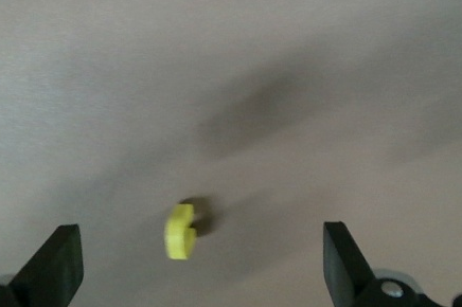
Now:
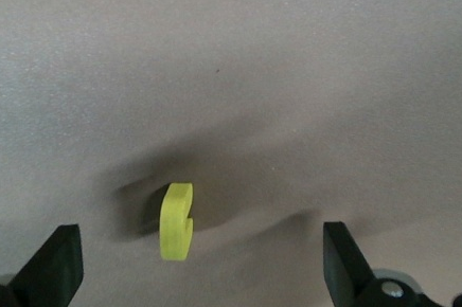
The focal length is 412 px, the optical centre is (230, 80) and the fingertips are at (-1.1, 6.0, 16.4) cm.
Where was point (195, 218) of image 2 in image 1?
[198, 226]
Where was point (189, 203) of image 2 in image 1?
[189, 220]
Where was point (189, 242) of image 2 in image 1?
[192, 246]
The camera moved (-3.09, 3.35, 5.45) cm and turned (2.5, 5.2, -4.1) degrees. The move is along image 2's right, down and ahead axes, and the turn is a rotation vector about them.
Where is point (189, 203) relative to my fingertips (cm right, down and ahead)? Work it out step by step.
Match in image 1: (189, 220)
Lens distortion: small
Corrected for the turn = (189, 220) rotated by (-2.5, -5.2, 4.1) degrees = (139, 238)
Shift in x = 139 - 189 = -50 px
Pixels from centre = 139 - 230 = -91 px
Depth = (focal length * move right - pixels from centre * move ahead) / shift = (412 * (-3.09) - (-91) * 5.45) / (-50) = (-1273.08 - (-495.95)) / (-50) = -777.13 / (-50) = 15.5 cm
Right of the camera = (x - centre x) * depth / focal length = (189 - 230) * 15.5 / 412 = -1.5 cm
Down from the camera = (y - centre y) * depth / focal length = (203 - 80) * 15.5 / 412 = 4.6 cm
Offset = (right, down, depth) - fingertips = (-1.5, 4.6, 15.5) - (-1.1, 6.0, 16.4) = (-0.4, -1.4, -0.9) cm
Between the fingers? maybe
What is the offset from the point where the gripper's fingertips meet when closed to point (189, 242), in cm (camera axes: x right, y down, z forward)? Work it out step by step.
Match in image 1: (192, 246)
Lens distortion: small
Corrected for the turn = (192, 246) rotated by (-2.5, -5.2, 4.1) degrees = (140, 265)
Shift in x = 140 - 189 = -49 px
Pixels from centre = 140 - 230 = -90 px
Depth = (focal length * move right - pixels from centre * move ahead) / shift = (412 * (-3.09) - (-90) * 5.45) / (-49) = (-1273.08 - (-490.5)) / (-49) = -782.58 / (-49) = 16.0 cm
Right of the camera = (x - centre x) * depth / focal length = (189 - 230) * 16.0 / 412 = -1.6 cm
Down from the camera = (y - centre y) * depth / focal length = (242 - 80) * 16.0 / 412 = 6.3 cm
Offset = (right, down, depth) - fingertips = (-1.6, 6.3, 16.0) - (-1.1, 6.0, 16.4) = (-0.5, 0.3, -0.4) cm
Between the fingers? yes
